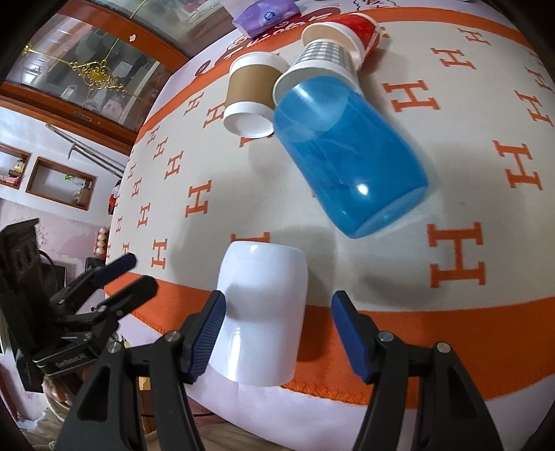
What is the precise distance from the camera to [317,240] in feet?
0.53

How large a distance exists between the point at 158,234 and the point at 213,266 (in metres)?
0.15

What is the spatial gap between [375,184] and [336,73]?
0.09 metres

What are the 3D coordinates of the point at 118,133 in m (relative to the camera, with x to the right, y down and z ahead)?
(-0.981, -0.648, 0.901)

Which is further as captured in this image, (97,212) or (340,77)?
(97,212)

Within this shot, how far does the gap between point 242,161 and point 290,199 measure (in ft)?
0.27

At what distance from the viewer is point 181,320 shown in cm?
22.9

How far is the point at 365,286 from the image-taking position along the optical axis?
136mm

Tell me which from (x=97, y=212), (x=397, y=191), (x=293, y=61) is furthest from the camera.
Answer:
(x=97, y=212)

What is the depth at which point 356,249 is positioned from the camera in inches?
5.71

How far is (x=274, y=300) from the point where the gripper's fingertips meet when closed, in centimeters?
1.2

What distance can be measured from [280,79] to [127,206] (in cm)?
46.3

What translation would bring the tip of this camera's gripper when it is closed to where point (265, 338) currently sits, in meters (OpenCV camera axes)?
(-0.009, 0.021, -0.016)

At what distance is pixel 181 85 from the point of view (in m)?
0.44

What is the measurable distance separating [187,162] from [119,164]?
1401 millimetres

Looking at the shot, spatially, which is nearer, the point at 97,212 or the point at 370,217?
the point at 370,217

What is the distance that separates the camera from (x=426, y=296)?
0.370ft

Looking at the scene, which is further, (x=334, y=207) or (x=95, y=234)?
(x=95, y=234)

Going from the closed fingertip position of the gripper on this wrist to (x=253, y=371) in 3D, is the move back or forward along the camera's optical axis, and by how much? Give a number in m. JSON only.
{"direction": "back", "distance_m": 0.020}

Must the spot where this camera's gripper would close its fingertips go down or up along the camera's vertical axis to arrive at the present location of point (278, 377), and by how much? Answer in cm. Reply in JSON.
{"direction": "down", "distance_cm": 4.9}

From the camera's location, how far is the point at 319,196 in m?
0.13

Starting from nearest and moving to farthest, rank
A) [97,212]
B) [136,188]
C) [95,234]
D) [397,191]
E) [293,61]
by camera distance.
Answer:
[397,191] → [293,61] → [136,188] → [95,234] → [97,212]

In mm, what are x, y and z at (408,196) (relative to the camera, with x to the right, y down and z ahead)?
(70, -23, 97)

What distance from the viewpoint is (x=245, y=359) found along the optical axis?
0.11 m

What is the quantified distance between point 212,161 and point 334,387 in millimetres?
278

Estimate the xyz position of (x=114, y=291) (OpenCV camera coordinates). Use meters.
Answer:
(-0.384, 0.123, 0.379)

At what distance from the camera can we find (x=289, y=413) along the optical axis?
141 millimetres
